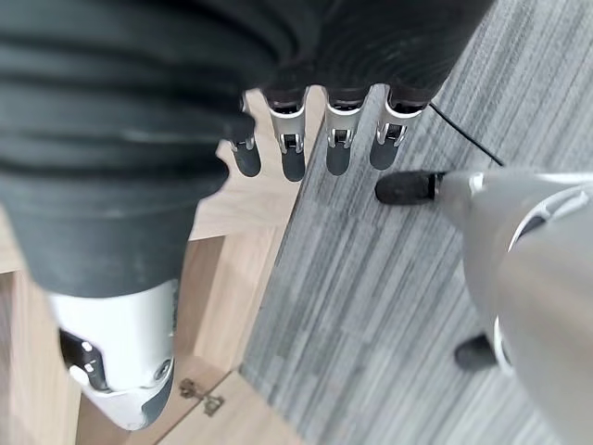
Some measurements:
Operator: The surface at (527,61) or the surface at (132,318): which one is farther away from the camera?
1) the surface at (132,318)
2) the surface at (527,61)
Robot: 2
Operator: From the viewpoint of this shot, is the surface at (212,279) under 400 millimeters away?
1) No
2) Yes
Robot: 1
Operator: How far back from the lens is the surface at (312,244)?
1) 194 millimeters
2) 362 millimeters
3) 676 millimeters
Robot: 3
